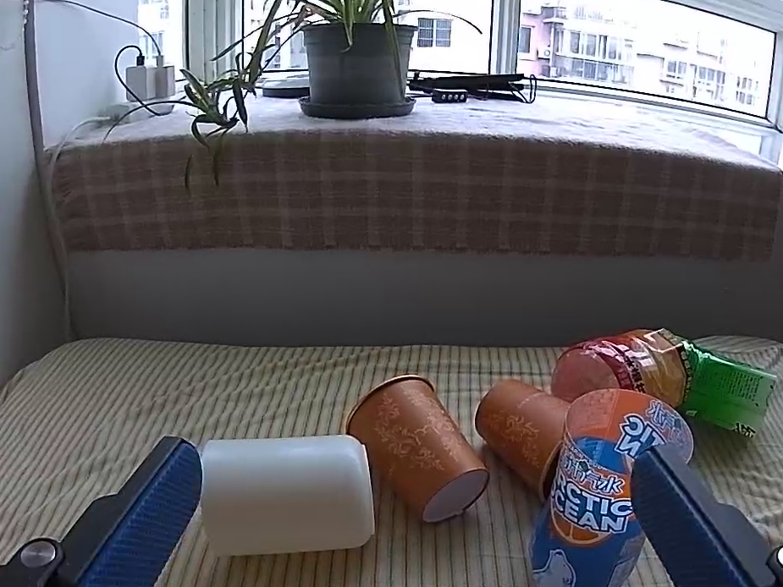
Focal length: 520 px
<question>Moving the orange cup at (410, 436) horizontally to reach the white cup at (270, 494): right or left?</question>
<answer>left</answer>
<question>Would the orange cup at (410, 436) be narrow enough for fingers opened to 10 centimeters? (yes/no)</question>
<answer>yes</answer>
